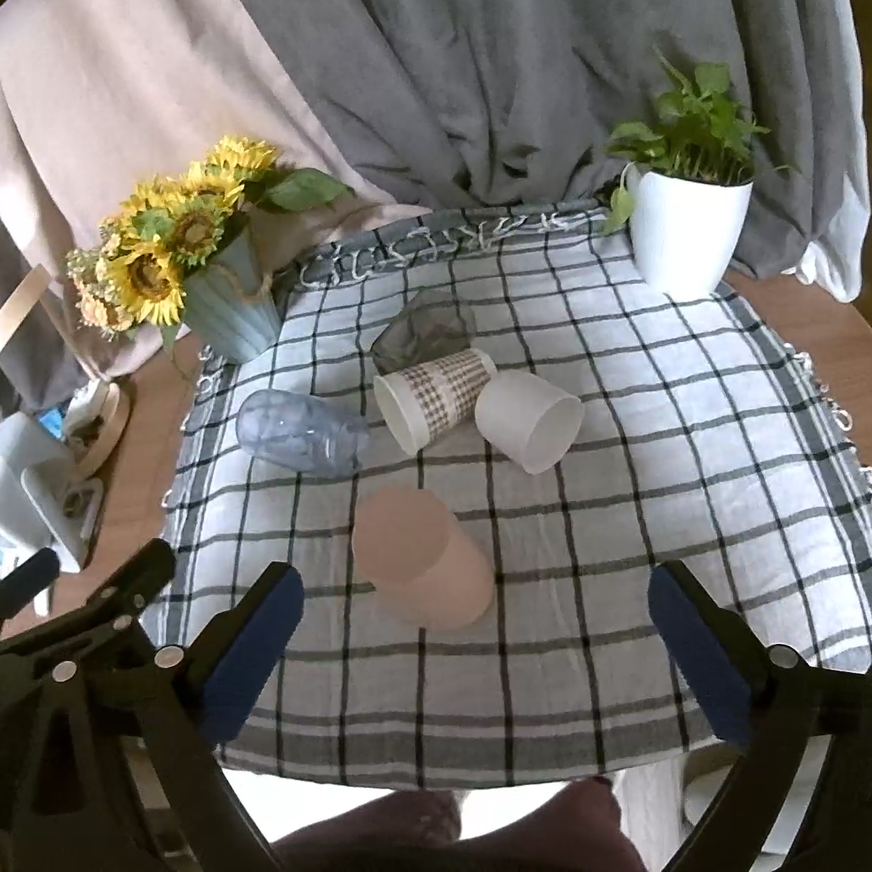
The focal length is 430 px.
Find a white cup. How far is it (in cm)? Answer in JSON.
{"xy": [528, 419], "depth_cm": 30.4}
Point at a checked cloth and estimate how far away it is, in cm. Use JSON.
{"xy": [609, 556], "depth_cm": 30.1}
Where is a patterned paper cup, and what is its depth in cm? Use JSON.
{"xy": [433, 398], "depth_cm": 33.7}
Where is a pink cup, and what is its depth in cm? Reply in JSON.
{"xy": [419, 556], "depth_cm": 21.7}
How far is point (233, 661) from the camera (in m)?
0.071
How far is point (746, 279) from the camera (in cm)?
45.3
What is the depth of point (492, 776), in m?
0.226
